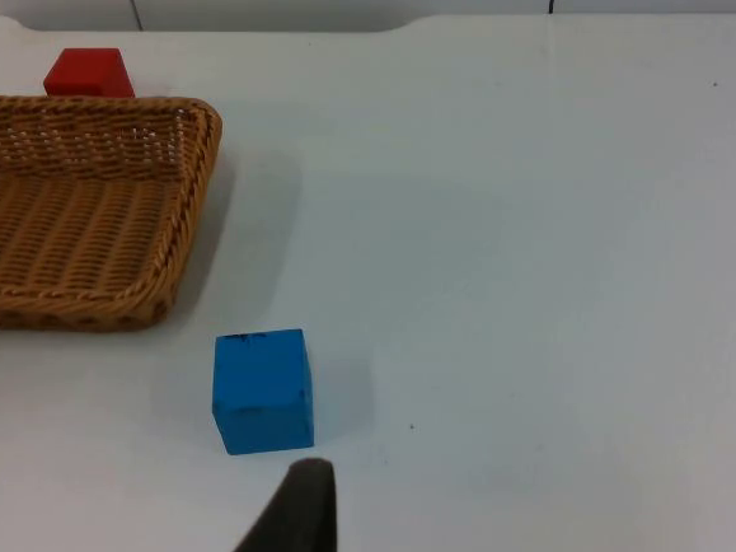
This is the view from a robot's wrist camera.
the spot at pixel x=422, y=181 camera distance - 583 mm.
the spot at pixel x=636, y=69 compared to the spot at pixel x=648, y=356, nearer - The spot at pixel x=648, y=356.
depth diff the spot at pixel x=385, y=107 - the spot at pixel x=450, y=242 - 114 mm.
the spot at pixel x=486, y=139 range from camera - 612 mm.
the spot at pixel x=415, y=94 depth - 660 mm.
